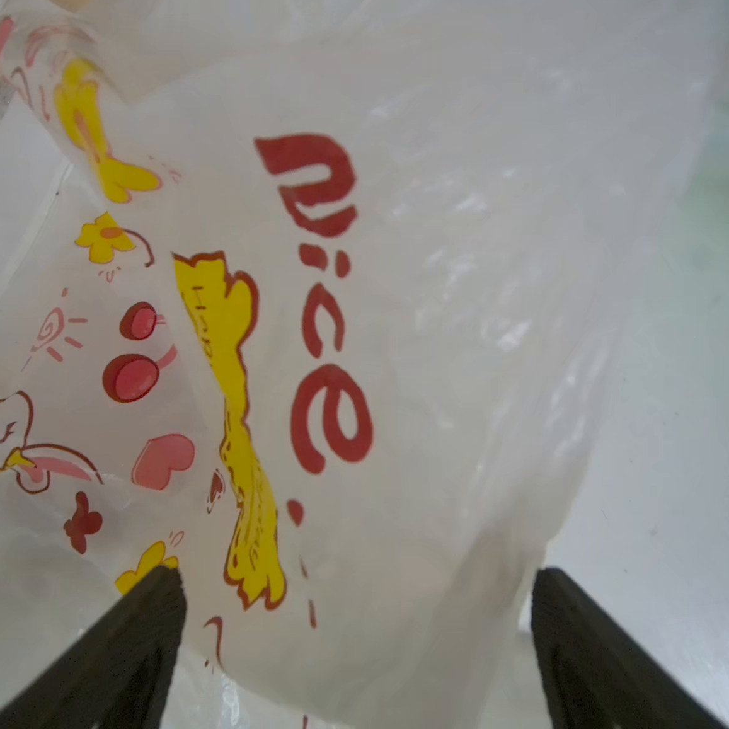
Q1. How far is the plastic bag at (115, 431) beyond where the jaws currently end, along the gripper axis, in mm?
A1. 115mm

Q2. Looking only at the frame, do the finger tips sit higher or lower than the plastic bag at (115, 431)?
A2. lower

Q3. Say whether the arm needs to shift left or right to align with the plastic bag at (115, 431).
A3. left

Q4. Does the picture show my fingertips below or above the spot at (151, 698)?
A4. above

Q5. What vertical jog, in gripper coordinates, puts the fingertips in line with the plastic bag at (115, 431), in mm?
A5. down 46mm

